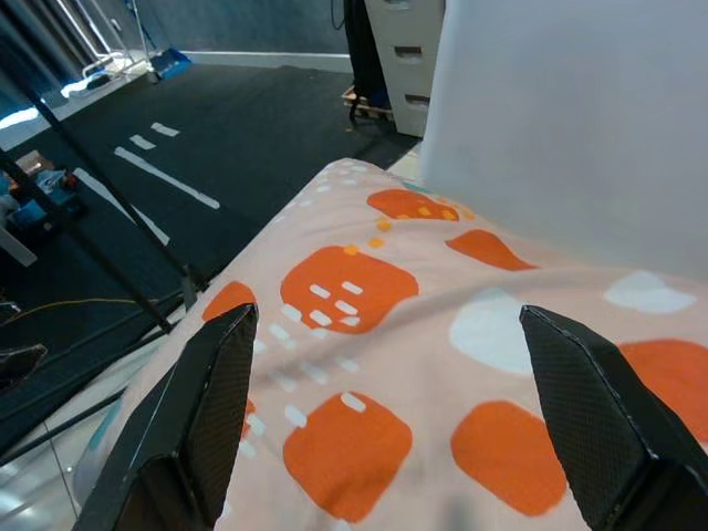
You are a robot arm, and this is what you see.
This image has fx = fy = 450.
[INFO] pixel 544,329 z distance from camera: 9.9 centimetres
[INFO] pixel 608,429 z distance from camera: 7.6 centimetres
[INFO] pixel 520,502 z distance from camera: 17.5 centimetres
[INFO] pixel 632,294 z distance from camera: 24.2 centimetres
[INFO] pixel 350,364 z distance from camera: 24.5 centimetres
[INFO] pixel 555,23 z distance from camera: 26.4 centimetres
